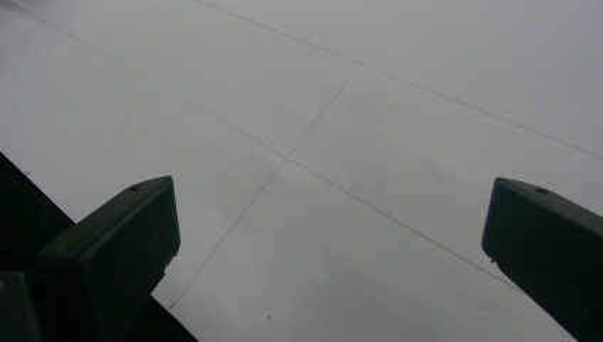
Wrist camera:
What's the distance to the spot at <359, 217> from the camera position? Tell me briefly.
I'd say 6.9 in.
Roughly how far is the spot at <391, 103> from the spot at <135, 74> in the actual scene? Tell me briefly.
Roughly 8.1 in in a straight line.
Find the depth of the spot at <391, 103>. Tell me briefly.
Estimated at 8.1 in.
